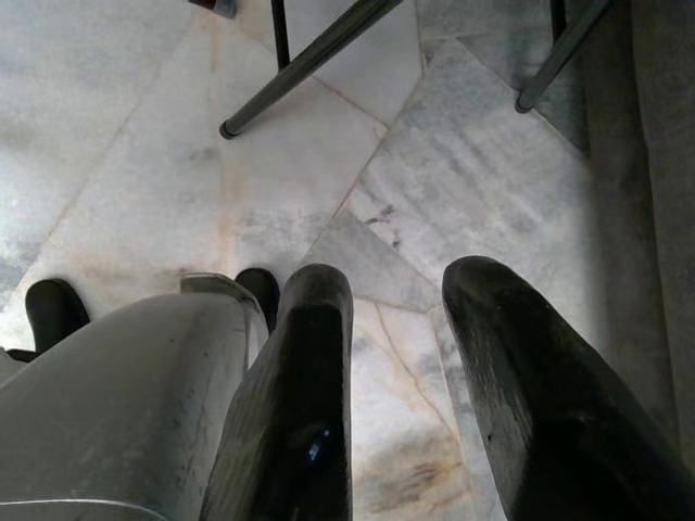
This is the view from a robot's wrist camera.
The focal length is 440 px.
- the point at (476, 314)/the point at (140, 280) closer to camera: point at (476, 314)
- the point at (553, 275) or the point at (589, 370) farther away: point at (553, 275)
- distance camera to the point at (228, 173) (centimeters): 62.9
